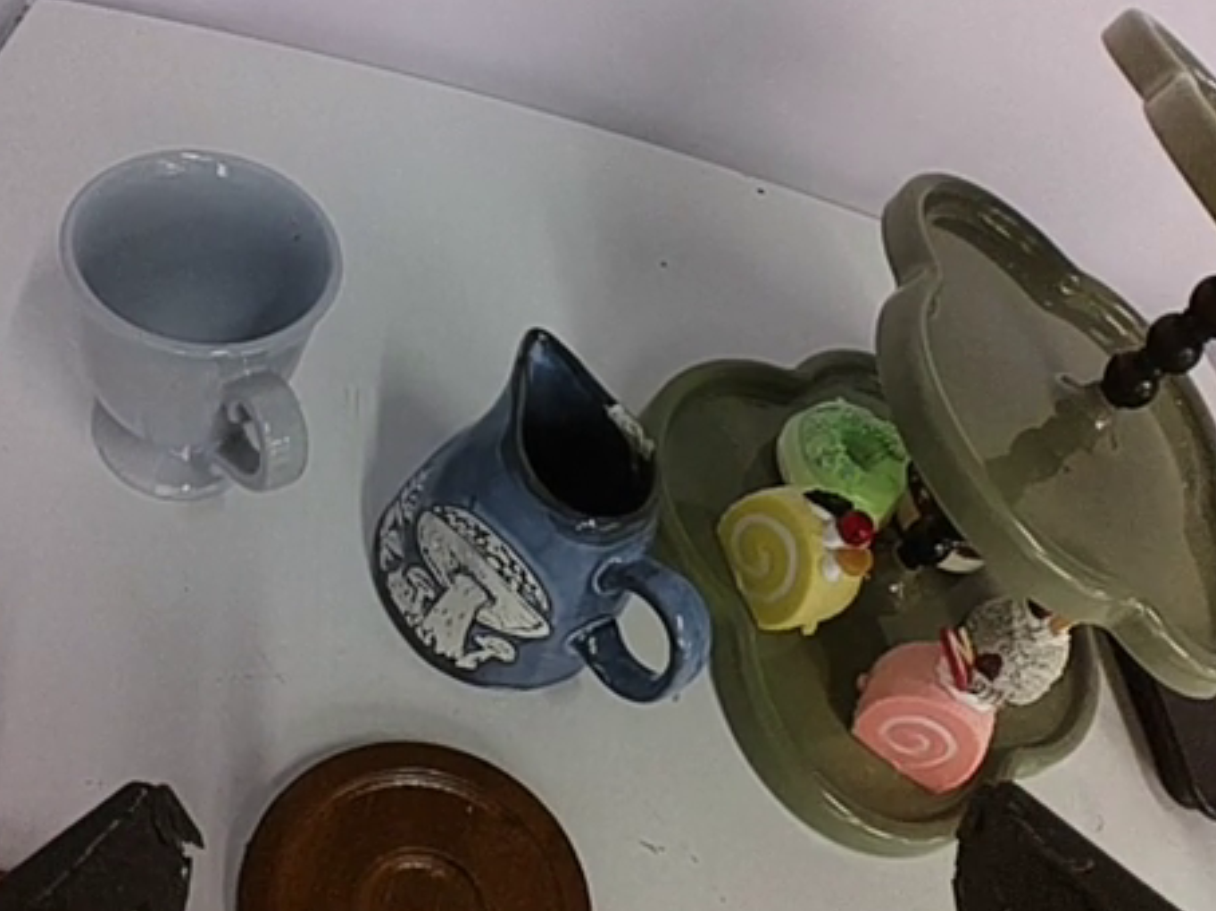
Q: If a pan meant to centre the pale cup located at column 196, row 309 went the wrong way, which edge of the view would the pale cup located at column 196, row 309 drift toward, right or left?
A: left
Q: If the yellow roll located at column 791, row 558 is pushed straight away from the blue jug located at column 523, row 542, which way does the yellow roll located at column 791, row 558 slide in the image, right or left?
A: right
Q: Someone behind the camera is looking at the pale cup located at column 196, row 309. Which way should they turn their head to see the blue jug located at column 523, row 542, left or right?
A: right
